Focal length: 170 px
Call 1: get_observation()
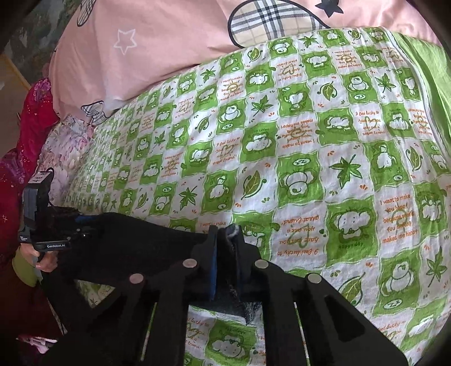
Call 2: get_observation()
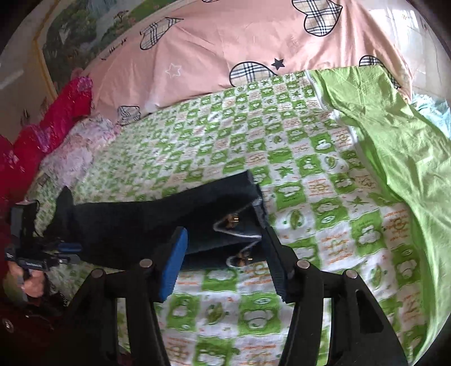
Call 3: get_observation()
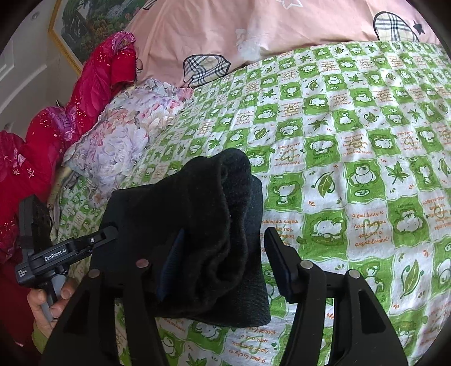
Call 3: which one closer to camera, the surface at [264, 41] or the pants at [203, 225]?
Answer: The pants at [203, 225].
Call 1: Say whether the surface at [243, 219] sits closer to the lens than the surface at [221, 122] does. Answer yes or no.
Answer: Yes.
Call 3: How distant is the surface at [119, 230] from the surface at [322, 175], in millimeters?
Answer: Approx. 227 mm.
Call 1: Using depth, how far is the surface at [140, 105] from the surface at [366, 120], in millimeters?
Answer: Approx. 378 mm.
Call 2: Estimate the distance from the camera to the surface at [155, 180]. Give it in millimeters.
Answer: Approx. 369 mm.
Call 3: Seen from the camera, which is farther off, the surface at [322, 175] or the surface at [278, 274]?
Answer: The surface at [322, 175].
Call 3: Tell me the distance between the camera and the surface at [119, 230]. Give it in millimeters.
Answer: Approx. 169 mm.
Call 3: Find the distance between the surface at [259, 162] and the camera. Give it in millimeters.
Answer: Approx. 204 mm.
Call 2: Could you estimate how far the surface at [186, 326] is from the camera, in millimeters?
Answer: Approx. 130 mm.
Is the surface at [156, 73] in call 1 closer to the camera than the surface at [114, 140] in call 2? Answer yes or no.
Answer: Yes.
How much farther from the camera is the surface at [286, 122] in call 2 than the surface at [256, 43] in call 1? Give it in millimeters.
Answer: 144 mm.
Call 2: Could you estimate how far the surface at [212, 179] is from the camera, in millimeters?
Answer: Approx. 298 mm.
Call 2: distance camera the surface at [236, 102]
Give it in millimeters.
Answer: Approx. 482 mm.
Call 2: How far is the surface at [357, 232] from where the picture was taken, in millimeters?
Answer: Approx. 135 mm.
